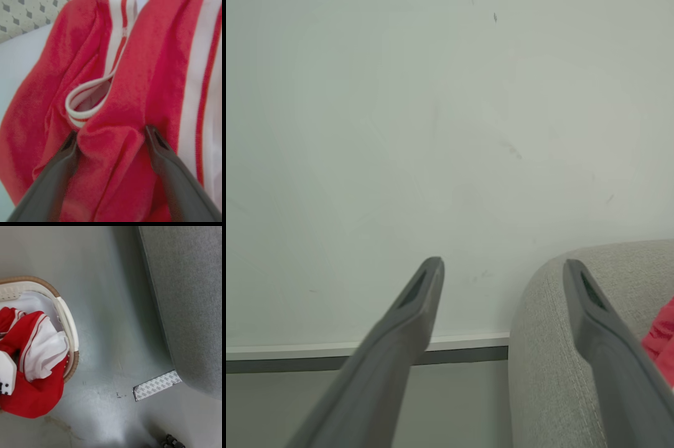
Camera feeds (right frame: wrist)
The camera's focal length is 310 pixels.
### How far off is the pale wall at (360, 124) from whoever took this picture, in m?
0.449m

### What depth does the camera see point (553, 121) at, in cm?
41.9cm

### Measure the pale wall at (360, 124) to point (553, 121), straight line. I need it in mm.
265mm

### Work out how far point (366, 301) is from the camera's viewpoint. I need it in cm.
57.2cm

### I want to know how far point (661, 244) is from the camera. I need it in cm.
31.9cm

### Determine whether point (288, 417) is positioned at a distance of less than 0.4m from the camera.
no

